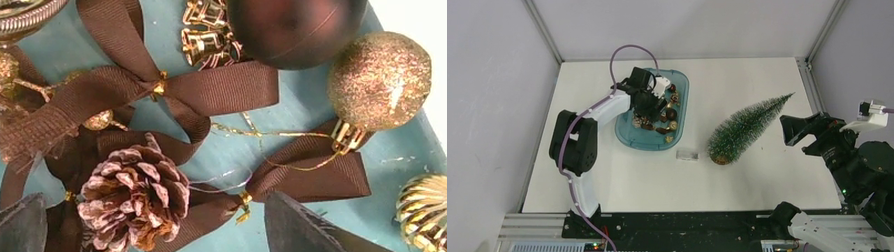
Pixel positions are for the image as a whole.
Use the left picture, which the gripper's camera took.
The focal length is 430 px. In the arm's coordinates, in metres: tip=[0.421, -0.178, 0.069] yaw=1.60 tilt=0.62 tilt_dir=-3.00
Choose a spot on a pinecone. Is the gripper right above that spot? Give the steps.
Pinecone: at (134, 196)
Where the gripper would land: (159, 182)
Gap right in the image ≈ -0.009 m
Gap up in the image ≈ -0.005 m
Image right, in the arm's axes = (cos(yaw), sin(yaw)) = (cos(1.60), sin(1.60)) = (-0.029, 1.000)
Image up, in the arm's axes = (-sin(yaw), cos(yaw)) = (-1.000, -0.029)
Move = gap right × image right + gap up × image up = -0.009 × (-0.029, 1.000) + (-0.005) × (-1.000, -0.029) = (0.005, -0.009) m
Goal = tip + move = (0.421, -0.178) + (0.005, -0.009) = (0.426, -0.187) m
Distance to move = √(0.005² + (-0.009)²) = 0.010 m
Lined up (within 0.02 m)? 0.010 < 0.02, so yes
